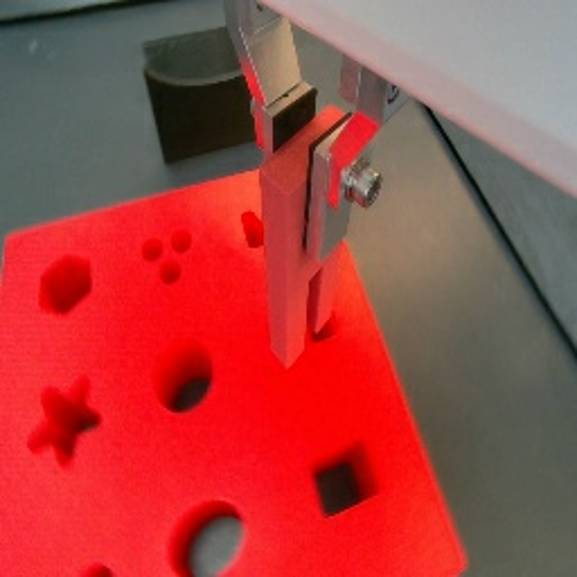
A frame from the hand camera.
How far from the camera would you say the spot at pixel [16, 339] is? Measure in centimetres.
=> Approximately 21.2 cm.
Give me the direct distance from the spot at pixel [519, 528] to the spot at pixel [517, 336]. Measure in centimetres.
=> Estimated: 11.1 cm.
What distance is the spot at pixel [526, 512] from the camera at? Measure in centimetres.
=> The spot at pixel [526, 512] sits about 23.1 cm away.
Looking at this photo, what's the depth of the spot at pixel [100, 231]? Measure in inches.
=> It's about 9.7 in away.
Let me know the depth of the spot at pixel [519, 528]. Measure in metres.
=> Roughly 0.227 m.
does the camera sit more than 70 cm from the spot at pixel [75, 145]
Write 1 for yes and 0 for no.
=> 0
